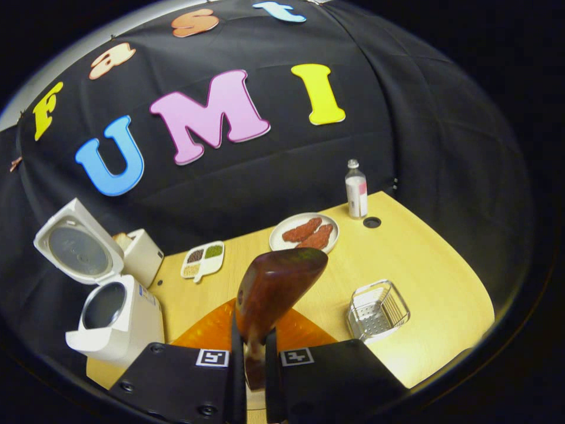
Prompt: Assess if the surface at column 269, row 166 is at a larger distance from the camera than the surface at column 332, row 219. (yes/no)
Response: Yes

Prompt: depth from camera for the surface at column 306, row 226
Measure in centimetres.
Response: The camera is 58.8 cm from the surface at column 306, row 226.

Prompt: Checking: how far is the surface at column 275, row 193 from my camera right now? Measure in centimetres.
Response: That's 73.1 cm.

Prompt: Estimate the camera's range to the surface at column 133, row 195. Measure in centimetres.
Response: 57.5 cm from the camera.

